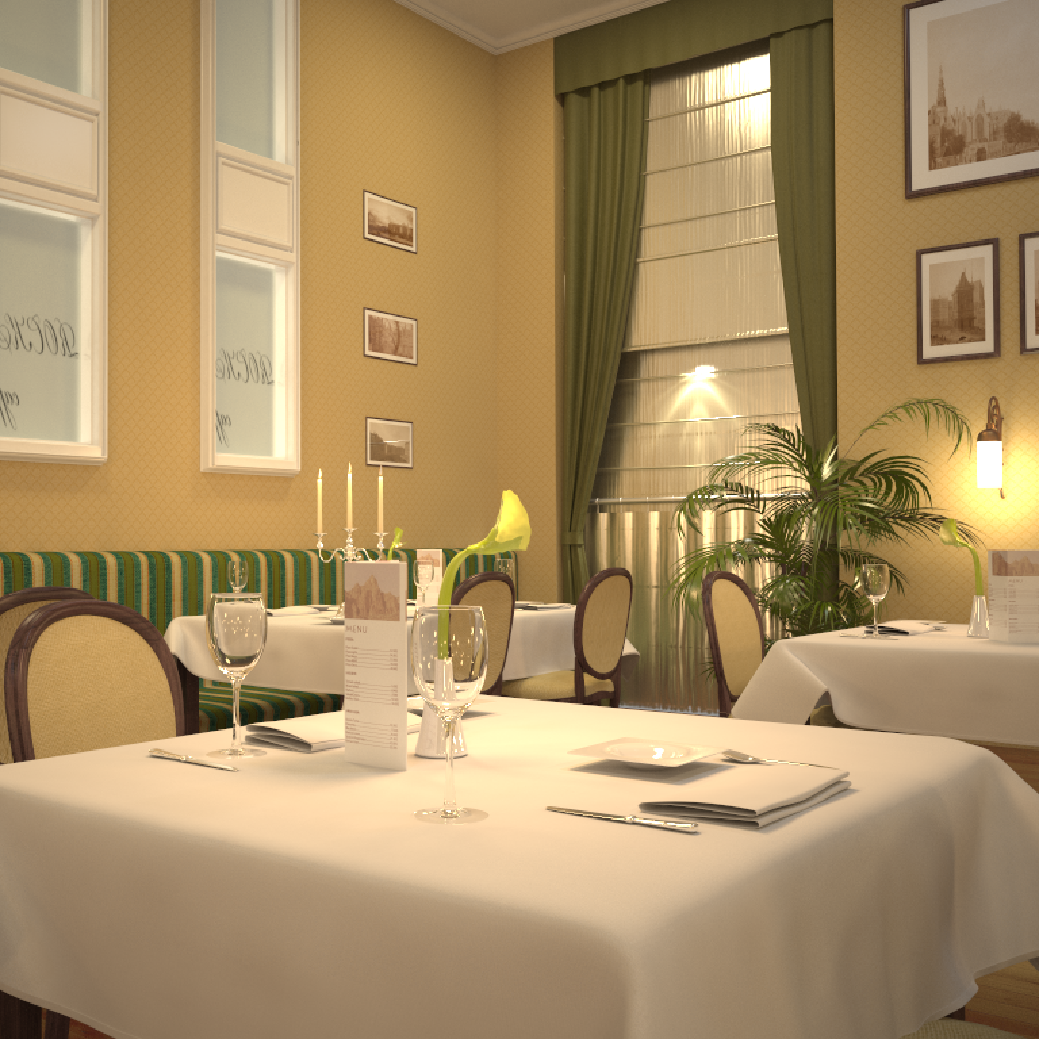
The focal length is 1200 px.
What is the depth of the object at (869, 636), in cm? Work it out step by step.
Opposite edges: (839, 633), (907, 635)
Real span ≈ 21.0 cm
Span in the image = sqrt((907 - 839)^2 + (635 - 633)^2) = 68 px
Distance from the camera = focal length * real span / span in the image = 1200 * 21.0 / 68 = 370.6 cm
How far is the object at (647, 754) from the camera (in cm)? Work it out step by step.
Opposite edges: (570, 752), (725, 748)
Real span ≈ 20.7 cm
Span in the image = sqrt((725 - 570)^2 + (752 - 748)^2) = 155 px
Distance from the camera = focal length * real span / span in the image = 1200 * 20.7 / 155 = 160.3 cm
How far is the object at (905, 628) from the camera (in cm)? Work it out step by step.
Opposite edges: (876, 629), (943, 626)
Real span ≈ 22.2 cm
Span in the image = sqrt((943 - 876)^2 + (629 - 626)^2) = 67 px
Distance from the camera = focal length * real span / span in the image = 1200 * 22.2 / 67 = 397.6 cm
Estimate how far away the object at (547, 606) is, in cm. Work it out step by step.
Opposite edges: (515, 605), (573, 607)
Real span ≈ 26.4 cm
Span in the image = sqrt((573 - 515)^2 + (607 - 605)^2) = 58 px
Distance from the camera = focal length * real span / span in the image = 1200 * 26.4 / 58 = 546.2 cm
